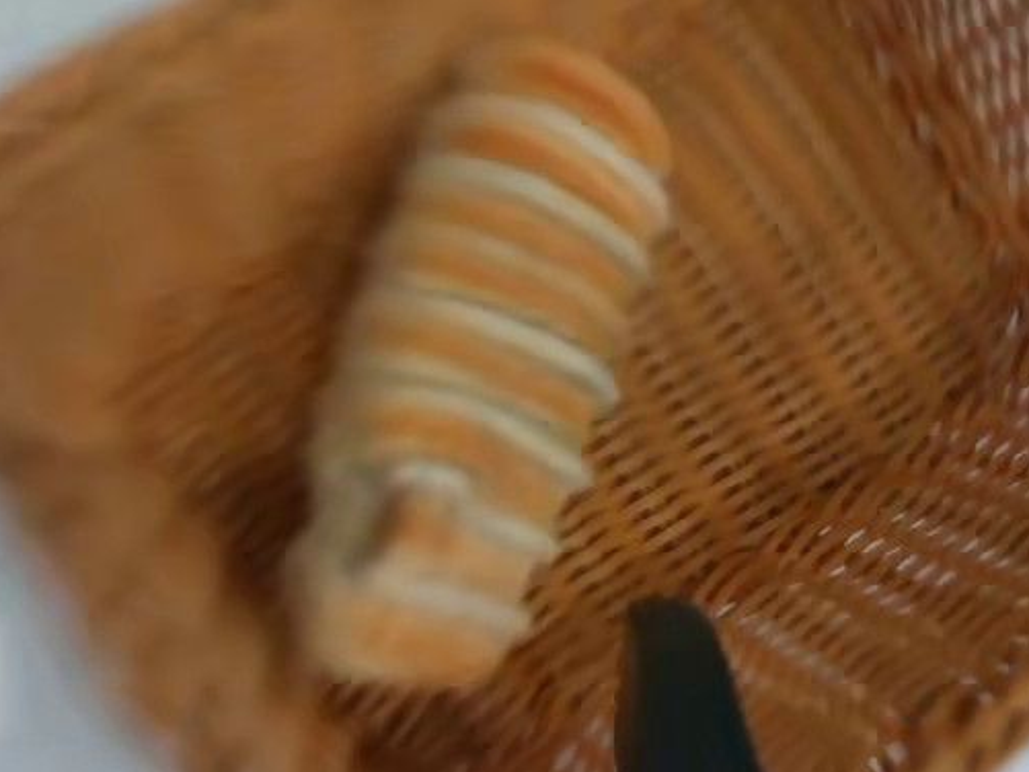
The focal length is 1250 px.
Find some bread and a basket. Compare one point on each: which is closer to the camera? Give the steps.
Bread: at (469, 389), depth ~ 26.2 cm
Basket: at (834, 450), depth ~ 34.3 cm
Compare the depths: 26.2 < 34.3
Answer: bread
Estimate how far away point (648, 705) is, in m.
0.104
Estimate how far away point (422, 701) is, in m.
0.309
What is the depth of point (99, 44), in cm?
22.6
